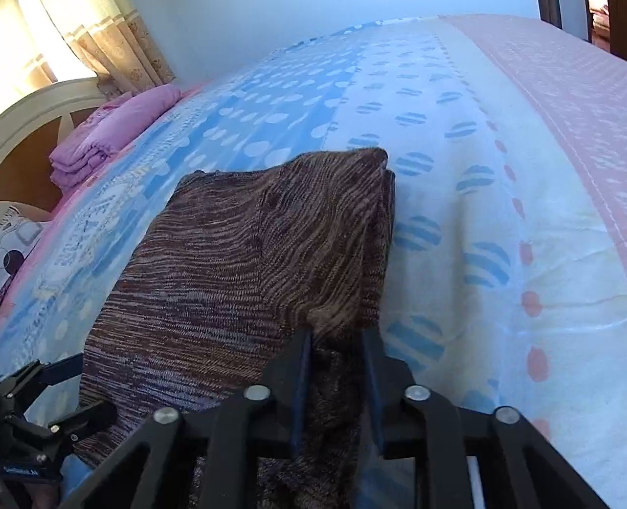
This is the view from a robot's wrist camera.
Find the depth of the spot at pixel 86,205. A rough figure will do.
585 millimeters
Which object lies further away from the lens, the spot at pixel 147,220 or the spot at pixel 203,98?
the spot at pixel 203,98
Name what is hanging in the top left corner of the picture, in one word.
Curtain
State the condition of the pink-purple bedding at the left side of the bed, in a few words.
Folded in a pile
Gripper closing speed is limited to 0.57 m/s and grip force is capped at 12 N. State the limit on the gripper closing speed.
The gripper closing speed is limited to 0.57 m/s.
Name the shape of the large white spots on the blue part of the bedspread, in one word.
Oval
